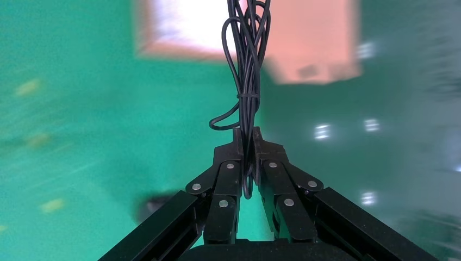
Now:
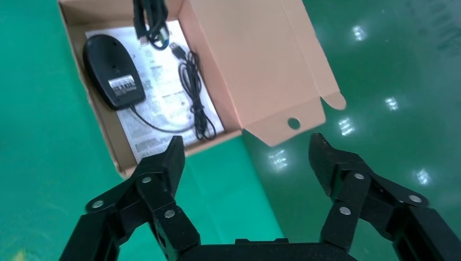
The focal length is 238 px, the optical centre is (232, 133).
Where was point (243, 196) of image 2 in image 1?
hidden
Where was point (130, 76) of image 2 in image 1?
out of view
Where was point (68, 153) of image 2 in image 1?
[101, 12]
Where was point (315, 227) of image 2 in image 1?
hidden
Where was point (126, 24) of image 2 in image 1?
out of view
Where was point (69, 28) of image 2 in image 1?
out of view
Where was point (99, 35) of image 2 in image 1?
out of view
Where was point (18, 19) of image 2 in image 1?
out of view
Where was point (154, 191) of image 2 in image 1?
on the gripper
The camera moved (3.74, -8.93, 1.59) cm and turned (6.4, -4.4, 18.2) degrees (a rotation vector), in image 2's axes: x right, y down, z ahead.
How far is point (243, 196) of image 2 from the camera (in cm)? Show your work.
Same point in image 1: hidden, so can't triangulate
Depth ≈ 41.4 cm
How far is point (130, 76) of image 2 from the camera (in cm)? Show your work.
Same point in image 1: out of view, so can't triangulate
Depth ≈ 33.9 cm
